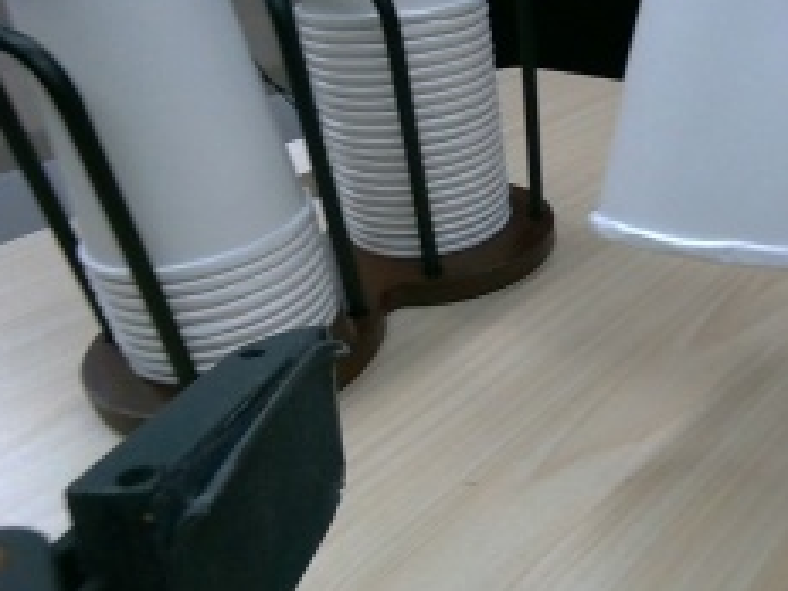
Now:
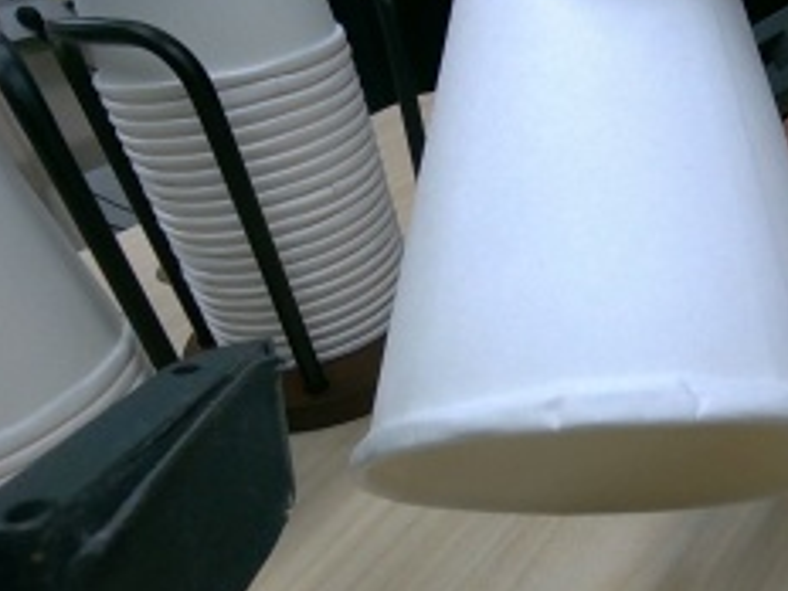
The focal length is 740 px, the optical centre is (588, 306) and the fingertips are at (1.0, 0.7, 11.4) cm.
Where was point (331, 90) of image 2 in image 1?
[471, 36]
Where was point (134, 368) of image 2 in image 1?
[313, 228]
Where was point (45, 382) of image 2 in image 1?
[257, 225]
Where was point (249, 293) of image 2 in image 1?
[394, 191]
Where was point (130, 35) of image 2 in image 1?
out of view
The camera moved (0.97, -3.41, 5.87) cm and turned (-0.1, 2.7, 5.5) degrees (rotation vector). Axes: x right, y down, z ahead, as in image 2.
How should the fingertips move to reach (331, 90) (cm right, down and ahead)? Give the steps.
In image 1: (471, 36)
Lens distortion: small
Without the rotation = (471, 36) rotated by (0.1, -2.7, -5.5) degrees = (409, 46)
Parallax in x = 409 - 331 = 78 px
Pixels from centre = 409 - 588 = -179 px
Depth = (focal length · move right - pixels from centre · move ahead) / parallax = (740 · 0.97 - (-179) · 5.87) / 78 = (717.8 - (-1050.73)) / 78 = 1768.53 / 78 = 22.7 cm
Right of the camera = (x - centre x) · depth / focal length = (331 - 588) · 22.7 / 740 = -7.9 cm
Down from the camera = (y - centre y) · depth / focal length = (90 - 306) · 22.7 / 740 = -6.6 cm
From the fingertips = (right, down, depth) - fingertips = (-7.9, -6.6, 22.7) - (1.0, 0.7, 11.4) = (-8.9, -7.3, 11.3) cm
Would the fingertips close on that exact spot? no
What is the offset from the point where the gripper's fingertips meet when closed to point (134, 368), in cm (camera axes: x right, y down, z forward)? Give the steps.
In image 1: (313, 228)
Lens distortion: small
Without the rotation = (313, 228) rotated by (0.1, -2.7, -5.5) degrees = (266, 254)
Parallax in x = 266 - 134 = 132 px
Pixels from centre = 266 - 588 = -322 px
Depth = (focal length · move right - pixels from centre · move ahead) / parallax = (740 · 0.97 - (-322) · 5.87) / 132 = (717.8 - (-1890.14)) / 132 = 2607.94 / 132 = 19.8 cm
Right of the camera ≈ -12.3 cm
Down from the camera ≈ 1.7 cm
From the fingertips = (right, down, depth) - fingertips = (-12.3, 1.7, 19.8) - (1.0, 0.7, 11.4) = (-13.3, 1.0, 8.4) cm
Would the fingertips close on that exact spot? no
